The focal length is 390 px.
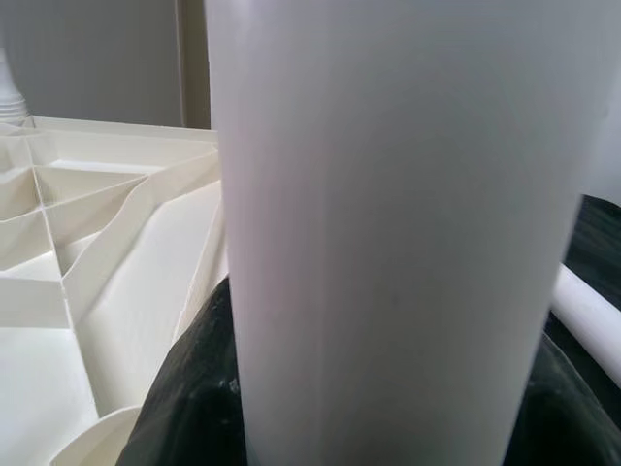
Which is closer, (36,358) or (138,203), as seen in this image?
(36,358)

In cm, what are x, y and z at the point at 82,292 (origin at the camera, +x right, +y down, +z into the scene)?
(-14.1, 4.1, 24.4)

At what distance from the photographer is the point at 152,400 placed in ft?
0.197

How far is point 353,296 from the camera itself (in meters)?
0.055

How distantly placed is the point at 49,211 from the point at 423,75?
1.113 ft

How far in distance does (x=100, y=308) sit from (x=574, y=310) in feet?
0.999

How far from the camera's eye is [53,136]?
0.395 m

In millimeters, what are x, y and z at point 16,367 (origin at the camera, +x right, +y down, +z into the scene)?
(-145, 69, 194)

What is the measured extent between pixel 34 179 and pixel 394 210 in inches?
15.34

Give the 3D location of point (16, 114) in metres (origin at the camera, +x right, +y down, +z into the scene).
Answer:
(-0.295, -0.114, 0.394)

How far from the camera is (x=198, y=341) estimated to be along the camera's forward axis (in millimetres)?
64

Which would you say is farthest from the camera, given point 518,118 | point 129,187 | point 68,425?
point 129,187

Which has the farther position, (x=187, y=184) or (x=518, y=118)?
(x=187, y=184)

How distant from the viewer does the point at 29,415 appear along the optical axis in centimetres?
17.3

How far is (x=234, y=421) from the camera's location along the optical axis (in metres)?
0.061

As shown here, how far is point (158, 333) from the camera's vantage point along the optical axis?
0.748ft

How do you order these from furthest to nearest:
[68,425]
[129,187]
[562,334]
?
[129,187]
[562,334]
[68,425]

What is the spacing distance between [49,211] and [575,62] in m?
0.351

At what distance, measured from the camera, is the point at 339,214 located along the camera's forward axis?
52 mm

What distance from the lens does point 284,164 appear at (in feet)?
0.172

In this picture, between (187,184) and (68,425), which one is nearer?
(68,425)

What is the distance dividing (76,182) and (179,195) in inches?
3.66
